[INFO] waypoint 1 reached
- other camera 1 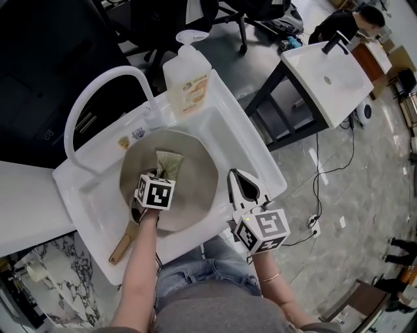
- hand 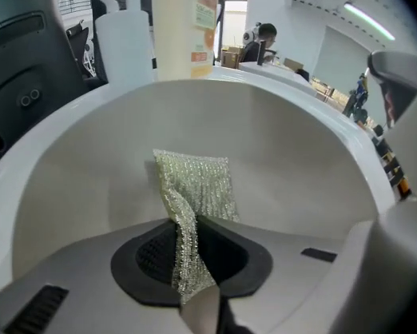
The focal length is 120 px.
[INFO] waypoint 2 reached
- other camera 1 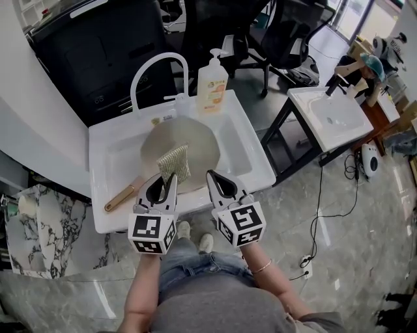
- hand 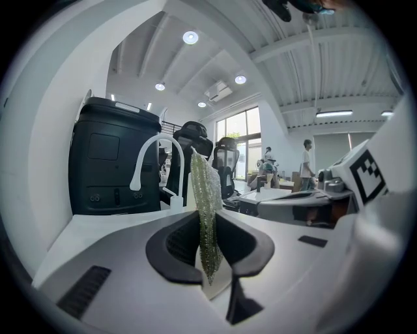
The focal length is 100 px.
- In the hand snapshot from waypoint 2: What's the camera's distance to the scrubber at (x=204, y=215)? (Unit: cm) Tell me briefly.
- That's 9.1 centimetres.
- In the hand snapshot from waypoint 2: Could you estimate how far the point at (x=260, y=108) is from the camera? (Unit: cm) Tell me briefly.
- The camera is 446.8 centimetres from the point at (x=260, y=108).
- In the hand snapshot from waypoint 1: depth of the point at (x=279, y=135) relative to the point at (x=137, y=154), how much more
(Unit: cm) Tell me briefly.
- 3.5 centimetres more distance.
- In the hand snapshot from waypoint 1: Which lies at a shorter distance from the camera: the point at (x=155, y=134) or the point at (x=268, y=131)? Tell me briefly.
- The nearer one is the point at (x=155, y=134).
